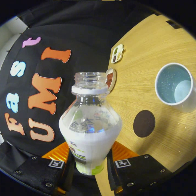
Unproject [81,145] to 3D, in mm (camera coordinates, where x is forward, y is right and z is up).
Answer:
(67, -14, -48)

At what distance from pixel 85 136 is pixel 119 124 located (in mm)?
36

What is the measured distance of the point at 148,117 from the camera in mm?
274

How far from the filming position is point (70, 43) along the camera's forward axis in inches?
27.47

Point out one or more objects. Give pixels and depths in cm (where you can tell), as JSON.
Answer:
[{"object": "bottle", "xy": [90, 128], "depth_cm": 6.9}, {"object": "coaster", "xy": [144, 123], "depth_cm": 28.2}, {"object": "cup", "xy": [176, 86]}, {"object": "counter", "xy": [153, 54], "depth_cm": 29.0}]

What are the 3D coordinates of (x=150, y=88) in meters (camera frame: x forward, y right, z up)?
(0.299, 0.203, 0.042)

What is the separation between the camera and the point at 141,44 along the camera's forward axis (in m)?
0.365

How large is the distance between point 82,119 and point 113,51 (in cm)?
82.2

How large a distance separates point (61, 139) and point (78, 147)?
86.1 centimetres

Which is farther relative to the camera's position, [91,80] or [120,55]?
[120,55]

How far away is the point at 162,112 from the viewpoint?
0.744ft

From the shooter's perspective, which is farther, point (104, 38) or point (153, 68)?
point (104, 38)

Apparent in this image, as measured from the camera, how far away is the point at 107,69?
772 millimetres

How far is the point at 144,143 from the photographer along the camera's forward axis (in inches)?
9.64

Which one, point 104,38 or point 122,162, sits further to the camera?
point 104,38

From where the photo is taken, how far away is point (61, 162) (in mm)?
63

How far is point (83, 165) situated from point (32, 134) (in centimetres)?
93.7

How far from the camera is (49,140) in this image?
0.715 metres
